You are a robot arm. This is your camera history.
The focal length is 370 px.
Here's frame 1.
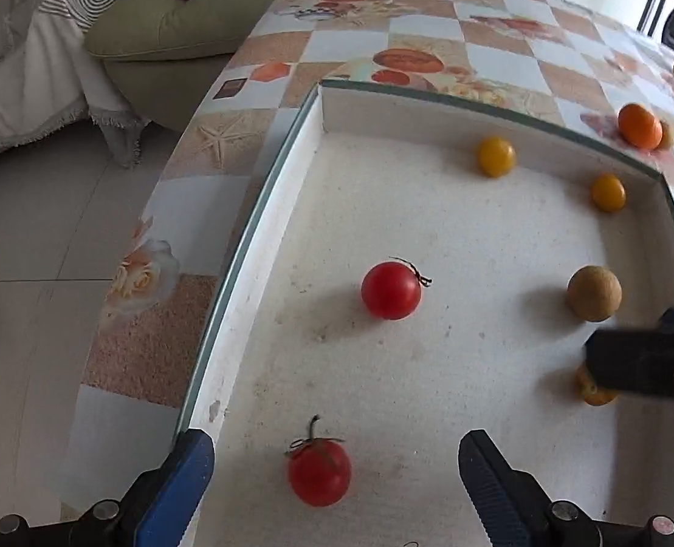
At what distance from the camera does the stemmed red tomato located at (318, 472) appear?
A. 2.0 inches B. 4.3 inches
B

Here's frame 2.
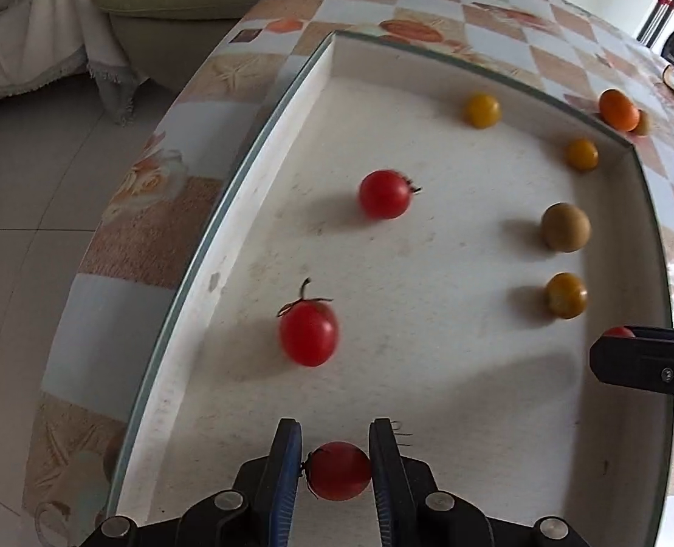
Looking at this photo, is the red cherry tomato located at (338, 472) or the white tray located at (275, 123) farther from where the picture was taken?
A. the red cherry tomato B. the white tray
B

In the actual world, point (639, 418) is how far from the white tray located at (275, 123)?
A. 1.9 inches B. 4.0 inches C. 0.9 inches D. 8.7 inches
D

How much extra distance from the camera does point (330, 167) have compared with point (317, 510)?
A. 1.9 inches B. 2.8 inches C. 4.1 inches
B

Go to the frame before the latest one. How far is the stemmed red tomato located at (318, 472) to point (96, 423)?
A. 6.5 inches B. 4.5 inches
B

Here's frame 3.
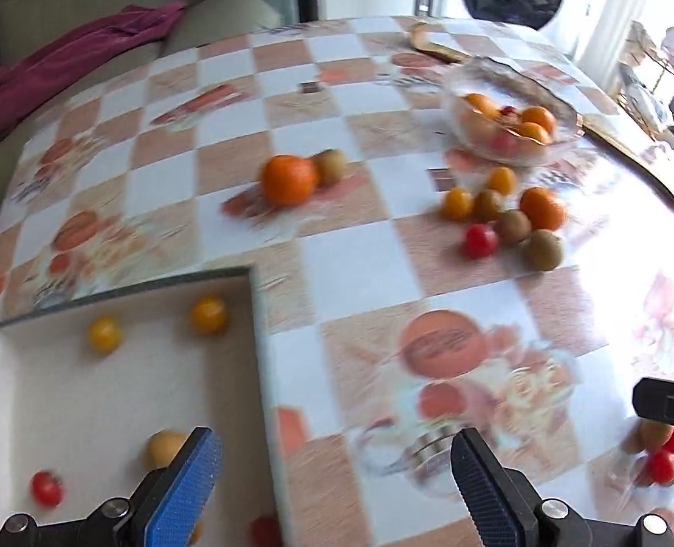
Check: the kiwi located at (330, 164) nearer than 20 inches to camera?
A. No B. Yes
B

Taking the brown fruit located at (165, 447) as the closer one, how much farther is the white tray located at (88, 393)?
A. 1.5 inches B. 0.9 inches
A

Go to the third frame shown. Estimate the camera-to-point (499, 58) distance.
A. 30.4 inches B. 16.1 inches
B

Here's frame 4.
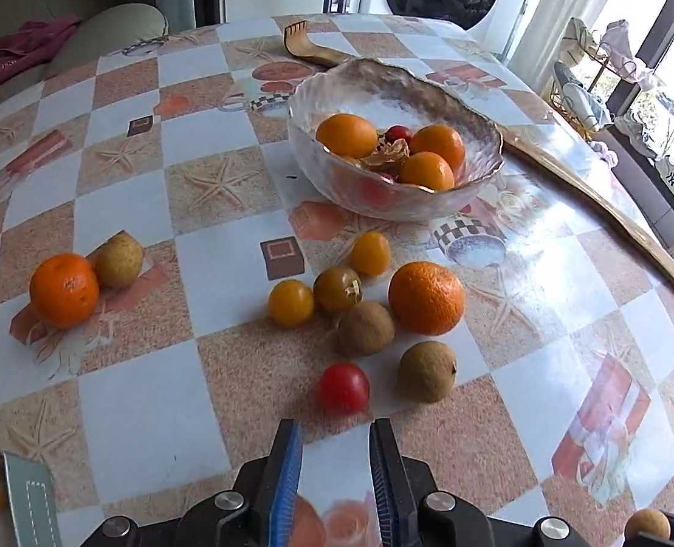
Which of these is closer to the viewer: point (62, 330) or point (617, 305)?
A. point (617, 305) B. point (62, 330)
B

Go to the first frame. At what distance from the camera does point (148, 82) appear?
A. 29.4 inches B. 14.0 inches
A

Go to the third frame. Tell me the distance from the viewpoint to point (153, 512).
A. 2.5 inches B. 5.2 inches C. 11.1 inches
A

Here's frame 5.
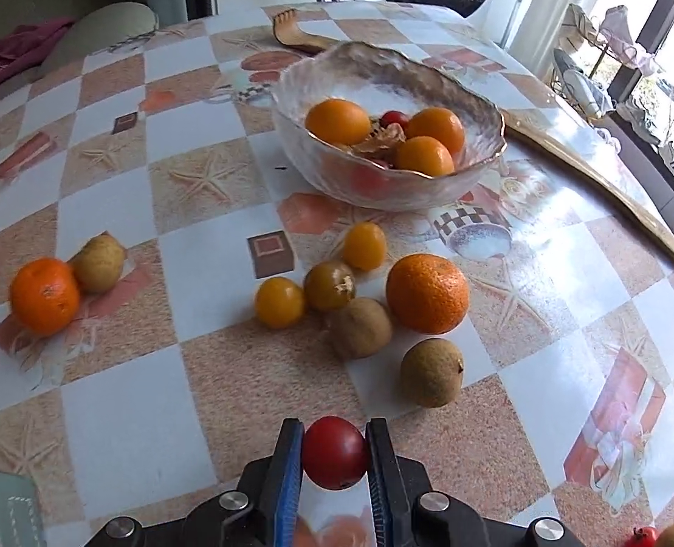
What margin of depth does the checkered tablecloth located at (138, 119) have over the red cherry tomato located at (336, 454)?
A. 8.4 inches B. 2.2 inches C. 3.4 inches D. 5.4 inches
D

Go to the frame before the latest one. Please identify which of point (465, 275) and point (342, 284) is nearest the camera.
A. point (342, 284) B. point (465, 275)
A

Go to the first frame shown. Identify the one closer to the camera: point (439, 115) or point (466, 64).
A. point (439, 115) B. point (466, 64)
A

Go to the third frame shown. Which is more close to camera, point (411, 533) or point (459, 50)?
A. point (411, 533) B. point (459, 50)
A

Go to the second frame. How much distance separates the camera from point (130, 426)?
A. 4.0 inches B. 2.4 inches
A

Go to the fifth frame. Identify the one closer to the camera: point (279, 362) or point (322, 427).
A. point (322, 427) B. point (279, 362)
A

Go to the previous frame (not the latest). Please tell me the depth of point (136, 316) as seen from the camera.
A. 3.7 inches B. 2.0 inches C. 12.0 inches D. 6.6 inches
D

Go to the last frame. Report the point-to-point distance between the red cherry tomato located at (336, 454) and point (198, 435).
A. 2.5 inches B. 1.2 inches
A

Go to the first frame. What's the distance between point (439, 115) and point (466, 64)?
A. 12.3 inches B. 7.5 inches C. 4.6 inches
C

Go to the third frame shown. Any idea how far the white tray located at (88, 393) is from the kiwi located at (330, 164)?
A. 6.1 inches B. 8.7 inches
B

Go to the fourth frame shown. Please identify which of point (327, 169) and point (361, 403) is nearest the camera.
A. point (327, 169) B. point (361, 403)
B

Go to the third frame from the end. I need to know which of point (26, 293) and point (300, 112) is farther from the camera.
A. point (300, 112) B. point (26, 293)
A

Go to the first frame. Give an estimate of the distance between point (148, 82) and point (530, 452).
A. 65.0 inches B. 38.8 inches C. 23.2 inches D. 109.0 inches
B

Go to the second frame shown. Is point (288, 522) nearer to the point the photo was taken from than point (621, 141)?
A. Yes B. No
A

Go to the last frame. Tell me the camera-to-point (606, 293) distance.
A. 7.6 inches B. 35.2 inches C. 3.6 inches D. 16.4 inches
A

